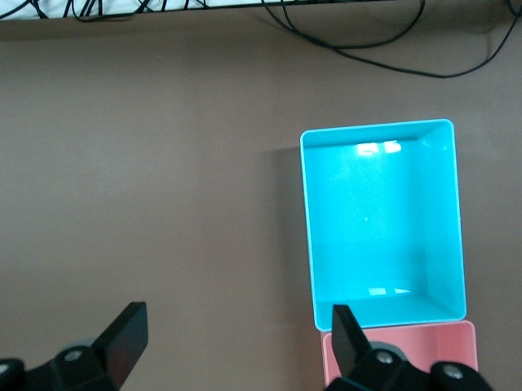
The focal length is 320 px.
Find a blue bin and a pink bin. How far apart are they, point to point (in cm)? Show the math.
Blue bin: at (383, 215), depth ~ 59.0 cm
Pink bin: at (426, 344), depth ~ 58.1 cm
Offset across the image ~ 25.2 cm
Depth offset = 59.0 - 58.1 = 0.9 cm
Distance = sqrt(offset across the image**2 + depth offset**2) = sqrt(25.2**2 + 0.9**2) = 25.2 cm
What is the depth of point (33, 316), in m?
0.605
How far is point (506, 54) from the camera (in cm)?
58.1
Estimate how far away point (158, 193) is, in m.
0.599
